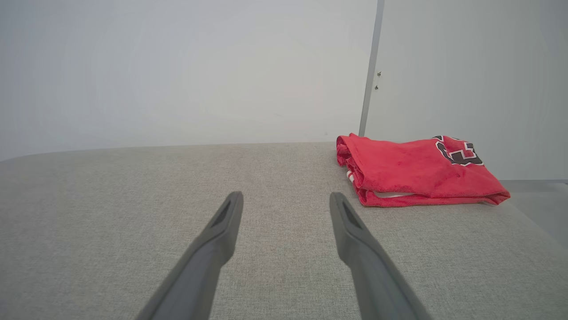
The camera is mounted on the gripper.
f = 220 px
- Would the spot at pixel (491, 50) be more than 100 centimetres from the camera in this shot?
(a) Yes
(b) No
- b
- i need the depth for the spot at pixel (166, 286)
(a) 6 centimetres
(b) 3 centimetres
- a
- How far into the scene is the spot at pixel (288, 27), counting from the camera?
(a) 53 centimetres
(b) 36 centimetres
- a
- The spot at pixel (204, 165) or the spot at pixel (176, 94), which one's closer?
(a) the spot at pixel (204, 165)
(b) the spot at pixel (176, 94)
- a
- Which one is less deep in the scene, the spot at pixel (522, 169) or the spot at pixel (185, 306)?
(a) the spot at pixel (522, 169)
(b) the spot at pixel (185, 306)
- b
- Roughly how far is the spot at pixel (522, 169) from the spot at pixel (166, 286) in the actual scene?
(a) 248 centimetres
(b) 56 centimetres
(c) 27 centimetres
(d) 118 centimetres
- d
